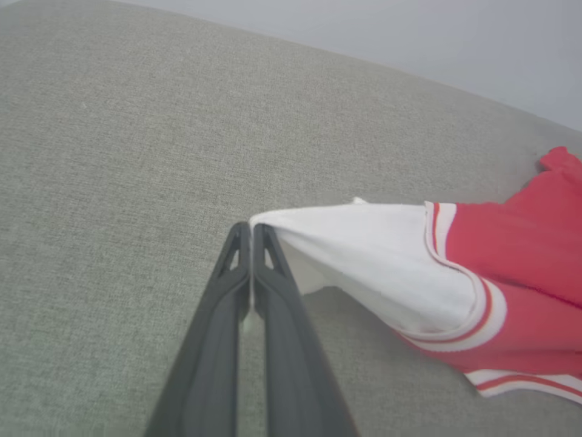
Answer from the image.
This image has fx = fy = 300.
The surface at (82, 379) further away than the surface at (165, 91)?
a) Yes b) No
b
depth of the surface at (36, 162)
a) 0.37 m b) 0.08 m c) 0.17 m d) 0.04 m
c
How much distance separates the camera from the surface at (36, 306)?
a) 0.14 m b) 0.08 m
a
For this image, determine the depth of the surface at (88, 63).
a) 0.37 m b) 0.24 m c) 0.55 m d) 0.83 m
b
